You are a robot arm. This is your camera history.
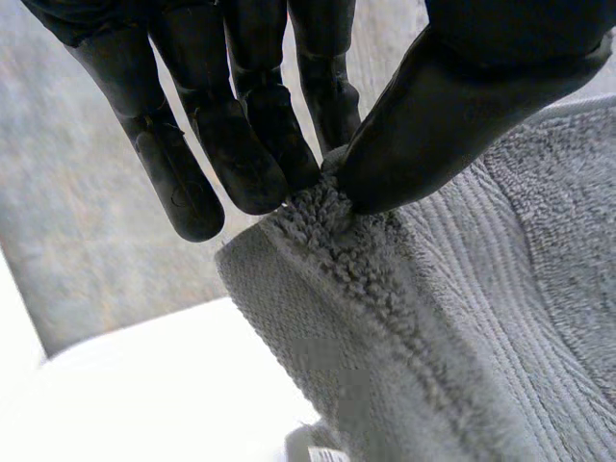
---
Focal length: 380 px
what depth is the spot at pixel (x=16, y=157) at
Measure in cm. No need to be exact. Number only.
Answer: 49
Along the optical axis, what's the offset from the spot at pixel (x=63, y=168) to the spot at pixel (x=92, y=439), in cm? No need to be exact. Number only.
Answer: -18
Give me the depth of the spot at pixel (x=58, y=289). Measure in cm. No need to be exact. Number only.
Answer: 53
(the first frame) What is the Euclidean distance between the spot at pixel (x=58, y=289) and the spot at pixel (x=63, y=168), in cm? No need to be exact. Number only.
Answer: 17
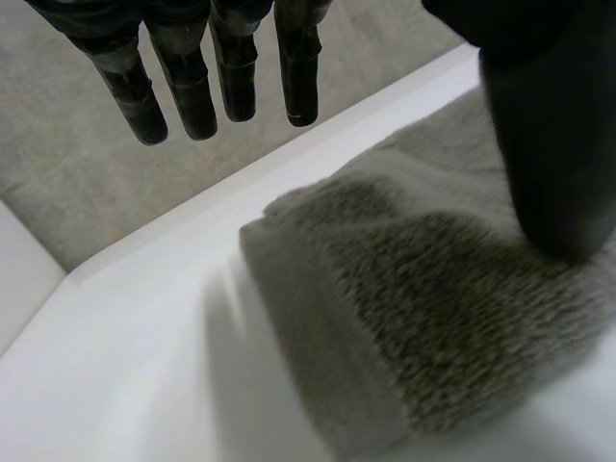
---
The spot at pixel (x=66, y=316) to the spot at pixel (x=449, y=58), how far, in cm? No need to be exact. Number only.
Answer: 63
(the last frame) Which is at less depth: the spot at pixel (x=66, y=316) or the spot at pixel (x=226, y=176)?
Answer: spot at pixel (x=66, y=316)
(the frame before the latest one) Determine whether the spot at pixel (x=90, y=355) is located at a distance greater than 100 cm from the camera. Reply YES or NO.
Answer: NO
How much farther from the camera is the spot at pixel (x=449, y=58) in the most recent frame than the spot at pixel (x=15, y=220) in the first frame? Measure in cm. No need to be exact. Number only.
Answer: 10
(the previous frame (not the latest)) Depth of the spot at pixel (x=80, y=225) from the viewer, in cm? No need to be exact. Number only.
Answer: 52
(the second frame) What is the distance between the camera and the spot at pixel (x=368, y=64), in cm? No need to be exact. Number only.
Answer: 62
